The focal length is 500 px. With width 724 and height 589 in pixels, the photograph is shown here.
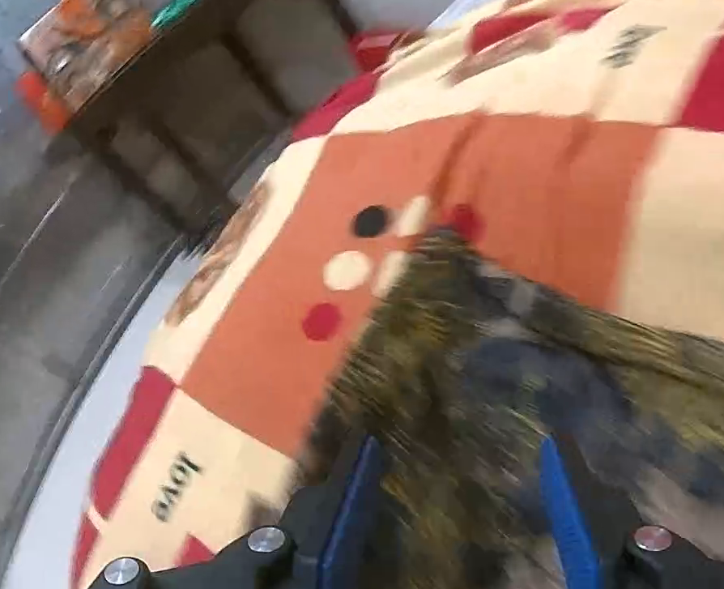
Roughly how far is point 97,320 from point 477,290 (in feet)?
7.588

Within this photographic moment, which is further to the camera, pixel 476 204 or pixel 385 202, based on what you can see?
pixel 385 202

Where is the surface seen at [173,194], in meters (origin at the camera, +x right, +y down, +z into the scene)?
(-0.896, -0.466, 2.196)

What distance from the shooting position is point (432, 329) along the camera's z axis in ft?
0.925

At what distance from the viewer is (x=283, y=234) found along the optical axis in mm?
431

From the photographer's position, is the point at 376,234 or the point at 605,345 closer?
the point at 605,345

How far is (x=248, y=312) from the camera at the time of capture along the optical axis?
15.68 inches

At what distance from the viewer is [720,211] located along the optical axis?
19.1cm

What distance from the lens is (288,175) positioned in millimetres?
487

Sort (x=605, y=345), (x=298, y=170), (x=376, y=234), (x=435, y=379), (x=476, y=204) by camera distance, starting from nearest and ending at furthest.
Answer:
(x=605, y=345) < (x=435, y=379) < (x=476, y=204) < (x=376, y=234) < (x=298, y=170)

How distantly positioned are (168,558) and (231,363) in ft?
0.513

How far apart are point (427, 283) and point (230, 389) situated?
0.559ft

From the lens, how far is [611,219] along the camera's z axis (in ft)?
0.769

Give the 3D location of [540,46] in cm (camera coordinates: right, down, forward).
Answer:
(13.1, -19.7, 33.9)

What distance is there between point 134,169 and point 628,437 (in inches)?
87.77

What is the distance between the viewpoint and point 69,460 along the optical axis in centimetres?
185.3

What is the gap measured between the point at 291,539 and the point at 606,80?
0.320 m

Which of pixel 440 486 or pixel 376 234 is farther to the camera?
pixel 376 234

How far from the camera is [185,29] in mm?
1283

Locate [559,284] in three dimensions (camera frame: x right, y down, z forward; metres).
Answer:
(0.102, -0.006, 0.246)

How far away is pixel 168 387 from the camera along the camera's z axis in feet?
1.320

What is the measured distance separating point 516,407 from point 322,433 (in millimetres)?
114

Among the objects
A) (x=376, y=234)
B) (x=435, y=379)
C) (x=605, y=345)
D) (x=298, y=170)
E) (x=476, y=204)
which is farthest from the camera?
(x=298, y=170)
